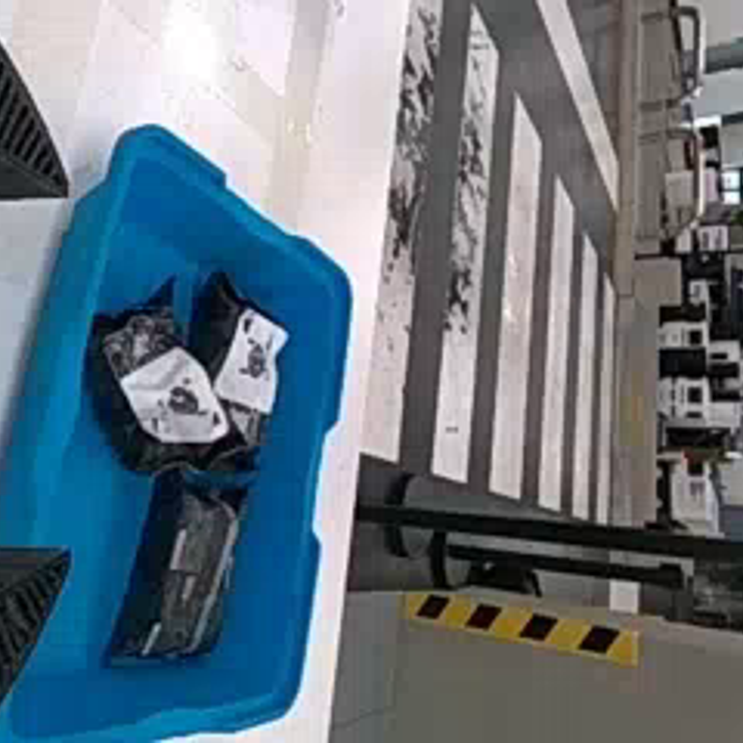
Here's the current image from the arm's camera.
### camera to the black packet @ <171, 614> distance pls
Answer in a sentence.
That's 42.1 centimeters.

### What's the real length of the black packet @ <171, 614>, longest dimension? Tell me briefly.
Around 11.7 centimeters, longest side.

